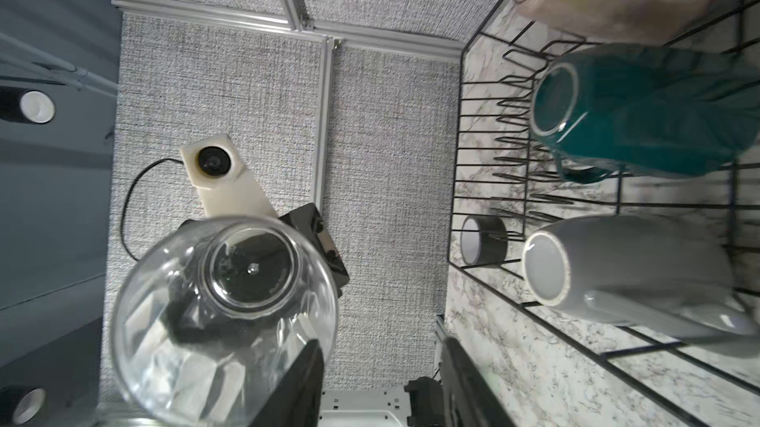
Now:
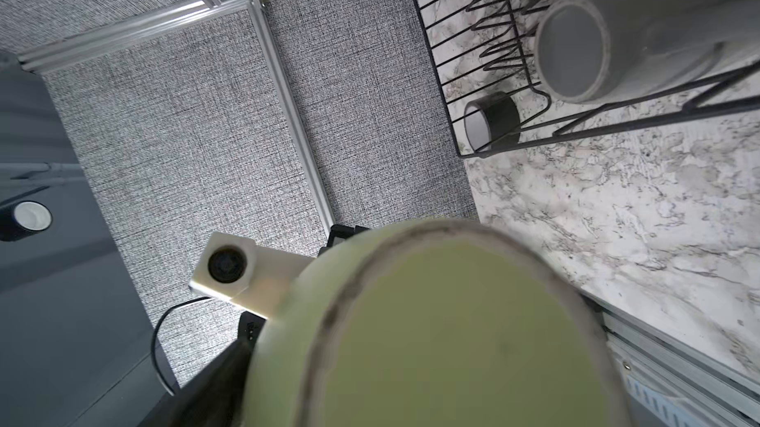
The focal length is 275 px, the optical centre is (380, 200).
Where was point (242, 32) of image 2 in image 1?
[309, 58]
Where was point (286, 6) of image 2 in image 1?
[354, 56]
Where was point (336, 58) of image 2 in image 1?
[377, 114]
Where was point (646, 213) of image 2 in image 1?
[575, 388]
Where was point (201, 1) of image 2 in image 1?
[286, 21]
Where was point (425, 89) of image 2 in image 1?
[441, 174]
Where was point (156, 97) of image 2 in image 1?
[212, 75]
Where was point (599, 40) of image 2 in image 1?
[563, 275]
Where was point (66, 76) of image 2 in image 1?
[144, 24]
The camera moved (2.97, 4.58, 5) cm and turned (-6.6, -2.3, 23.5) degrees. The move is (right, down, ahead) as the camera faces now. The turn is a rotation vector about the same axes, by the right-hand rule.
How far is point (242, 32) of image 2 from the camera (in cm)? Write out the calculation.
Match in image 1: (309, 58)
Lens distortion: small, but non-square pixels can throw off triangulation
Estimated depth ≈ 72.2 cm
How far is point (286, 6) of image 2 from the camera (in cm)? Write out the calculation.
Match in image 1: (354, 56)
Lens distortion: small, but non-square pixels can throw off triangulation
Estimated depth ≈ 72.7 cm
